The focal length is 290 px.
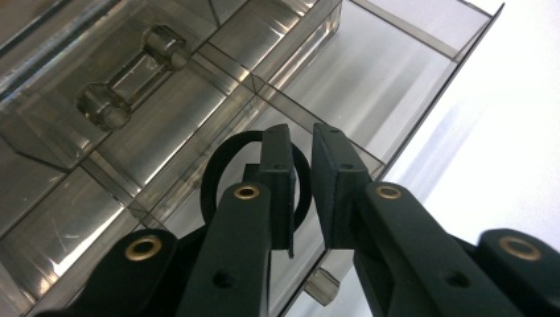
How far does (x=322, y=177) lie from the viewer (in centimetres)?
9.2

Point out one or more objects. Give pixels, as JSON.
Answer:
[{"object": "clear bar-shaped handle", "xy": [132, 75]}]

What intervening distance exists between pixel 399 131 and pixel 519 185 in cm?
6.4

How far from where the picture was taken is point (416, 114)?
0.537ft

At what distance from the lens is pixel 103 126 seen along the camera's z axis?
0.08 m

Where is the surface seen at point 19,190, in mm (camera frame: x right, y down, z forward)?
(-76, 9, 83)

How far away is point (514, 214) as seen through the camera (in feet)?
0.46

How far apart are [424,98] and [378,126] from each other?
0.03m

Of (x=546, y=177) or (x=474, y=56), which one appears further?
(x=474, y=56)

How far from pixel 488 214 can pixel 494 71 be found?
0.285 ft

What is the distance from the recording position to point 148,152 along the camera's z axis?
14.6 centimetres

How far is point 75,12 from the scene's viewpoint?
0.07m

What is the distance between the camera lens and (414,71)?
0.569ft

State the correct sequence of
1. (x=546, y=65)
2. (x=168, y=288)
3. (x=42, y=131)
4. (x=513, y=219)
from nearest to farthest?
(x=168, y=288) < (x=42, y=131) < (x=513, y=219) < (x=546, y=65)

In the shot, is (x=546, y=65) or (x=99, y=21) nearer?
(x=99, y=21)

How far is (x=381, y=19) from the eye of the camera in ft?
0.62

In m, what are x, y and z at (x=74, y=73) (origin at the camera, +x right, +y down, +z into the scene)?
(-0.054, -0.022, 0.074)

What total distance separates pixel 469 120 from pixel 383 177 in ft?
0.20
